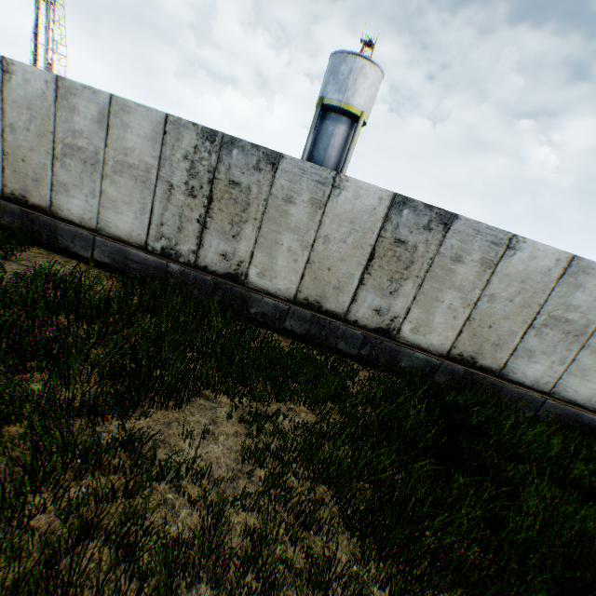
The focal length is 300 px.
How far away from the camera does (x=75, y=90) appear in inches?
243

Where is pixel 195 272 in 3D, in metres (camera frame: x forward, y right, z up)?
(6.95, -2.40, 0.60)

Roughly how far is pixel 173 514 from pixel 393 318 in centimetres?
532

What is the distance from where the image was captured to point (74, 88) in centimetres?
617

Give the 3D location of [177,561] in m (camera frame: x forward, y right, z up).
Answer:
(2.58, -1.04, -2.28)

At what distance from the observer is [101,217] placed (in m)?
6.91

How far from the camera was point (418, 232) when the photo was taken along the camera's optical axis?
6094mm

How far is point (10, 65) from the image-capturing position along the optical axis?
6.21 m

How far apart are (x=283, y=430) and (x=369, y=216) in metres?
4.36

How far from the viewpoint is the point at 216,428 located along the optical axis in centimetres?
400

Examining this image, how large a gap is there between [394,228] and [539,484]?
4.69 m

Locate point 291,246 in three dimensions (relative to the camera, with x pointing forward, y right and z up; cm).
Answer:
(652, -13, 113)

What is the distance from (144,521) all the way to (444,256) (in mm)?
6326

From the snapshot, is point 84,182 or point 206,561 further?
point 84,182

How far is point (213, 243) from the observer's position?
6.73 metres

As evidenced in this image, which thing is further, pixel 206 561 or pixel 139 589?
pixel 206 561

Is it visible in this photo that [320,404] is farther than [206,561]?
Yes

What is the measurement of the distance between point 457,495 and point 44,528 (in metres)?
4.40

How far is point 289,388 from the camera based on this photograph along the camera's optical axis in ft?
16.9

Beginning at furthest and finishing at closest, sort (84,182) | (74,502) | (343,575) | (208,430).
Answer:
(84,182), (208,430), (343,575), (74,502)

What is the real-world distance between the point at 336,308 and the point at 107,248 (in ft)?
18.3

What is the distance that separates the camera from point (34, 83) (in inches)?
246

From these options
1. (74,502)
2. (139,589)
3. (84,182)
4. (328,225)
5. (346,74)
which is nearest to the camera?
(139,589)
